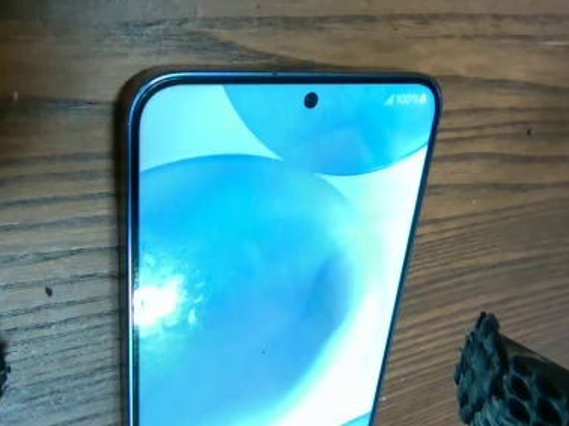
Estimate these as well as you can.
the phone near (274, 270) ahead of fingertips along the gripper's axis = 0.020 m
